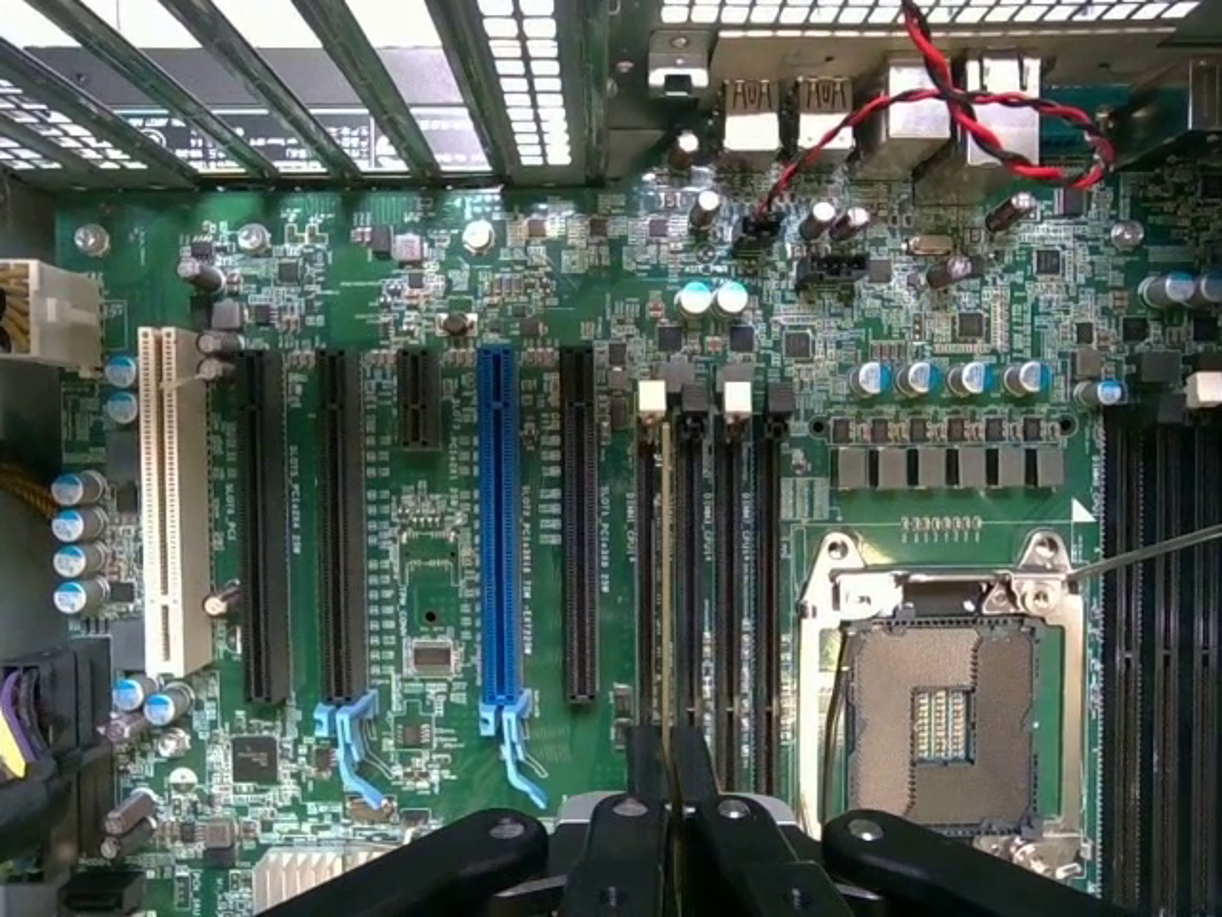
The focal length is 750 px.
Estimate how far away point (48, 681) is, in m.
0.18
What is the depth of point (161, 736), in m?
0.20
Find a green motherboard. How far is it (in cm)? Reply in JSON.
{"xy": [430, 289], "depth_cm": 19.6}
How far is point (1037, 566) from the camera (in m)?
0.20
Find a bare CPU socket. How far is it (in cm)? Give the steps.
Position in the image: (948, 719)
Edge pixels: (800, 705), (1082, 702)
Span in pixels = sqrt((1082 - 800)**2 + (705 - 702)**2) = 282 px
Physical span ~ 7.7 cm
Depth = focal length * physical span / span in pixels = 750 * 7.7 / 282 = 20.5 cm
